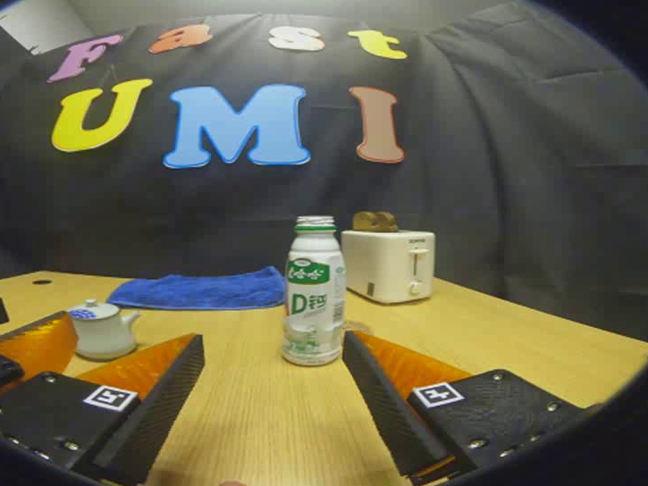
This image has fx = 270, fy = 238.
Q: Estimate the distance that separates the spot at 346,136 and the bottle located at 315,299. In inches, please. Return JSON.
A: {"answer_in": 22.8}
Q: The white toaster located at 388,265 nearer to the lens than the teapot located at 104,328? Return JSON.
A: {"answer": false}
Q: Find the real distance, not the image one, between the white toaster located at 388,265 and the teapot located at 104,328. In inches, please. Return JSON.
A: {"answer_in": 18.5}
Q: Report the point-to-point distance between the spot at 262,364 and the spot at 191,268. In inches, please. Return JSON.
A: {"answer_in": 18.0}
